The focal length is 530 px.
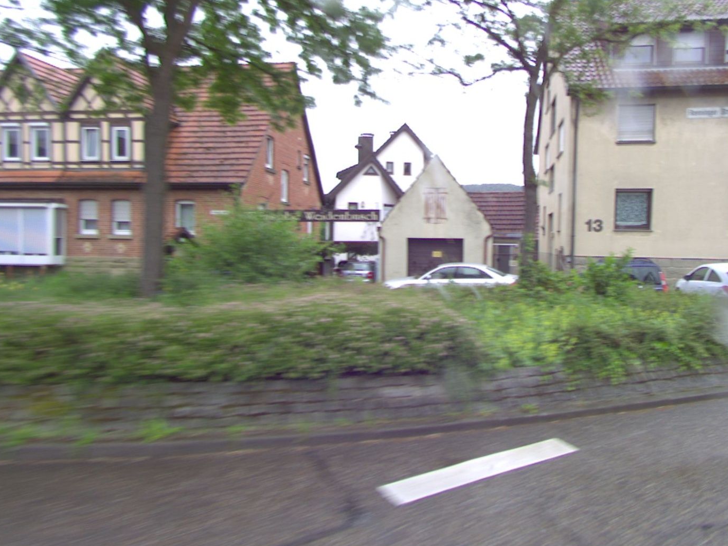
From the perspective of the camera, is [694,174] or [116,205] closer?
[694,174]

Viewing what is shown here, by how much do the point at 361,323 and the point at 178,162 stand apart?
60.8 feet

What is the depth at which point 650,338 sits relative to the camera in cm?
563

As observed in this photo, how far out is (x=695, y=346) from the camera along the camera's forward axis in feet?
18.2

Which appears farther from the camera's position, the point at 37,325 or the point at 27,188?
the point at 27,188

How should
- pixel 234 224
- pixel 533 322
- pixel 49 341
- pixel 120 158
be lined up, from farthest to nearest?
1. pixel 120 158
2. pixel 234 224
3. pixel 533 322
4. pixel 49 341

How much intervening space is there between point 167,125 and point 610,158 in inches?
590

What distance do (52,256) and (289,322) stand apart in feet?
67.5

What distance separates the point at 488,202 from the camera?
1187 inches

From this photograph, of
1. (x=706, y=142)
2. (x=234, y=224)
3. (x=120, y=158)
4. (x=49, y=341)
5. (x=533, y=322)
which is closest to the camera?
(x=49, y=341)

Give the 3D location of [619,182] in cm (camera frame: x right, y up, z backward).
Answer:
(867, 293, -1701)

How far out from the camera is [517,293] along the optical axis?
7815mm

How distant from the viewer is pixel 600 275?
25.1ft

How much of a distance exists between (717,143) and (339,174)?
2878 centimetres

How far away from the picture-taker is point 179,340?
14.5ft

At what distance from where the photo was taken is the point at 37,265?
71.1ft

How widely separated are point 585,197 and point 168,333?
16.1 meters

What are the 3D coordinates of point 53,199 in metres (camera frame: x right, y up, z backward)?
(-11.93, 2.73, -21.49)

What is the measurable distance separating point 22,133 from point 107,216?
4.99 metres

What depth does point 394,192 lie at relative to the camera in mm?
37069

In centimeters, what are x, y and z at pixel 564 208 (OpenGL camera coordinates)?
(737, 229, -1869)

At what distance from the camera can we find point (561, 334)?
5331 mm

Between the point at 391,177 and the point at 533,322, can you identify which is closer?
the point at 533,322
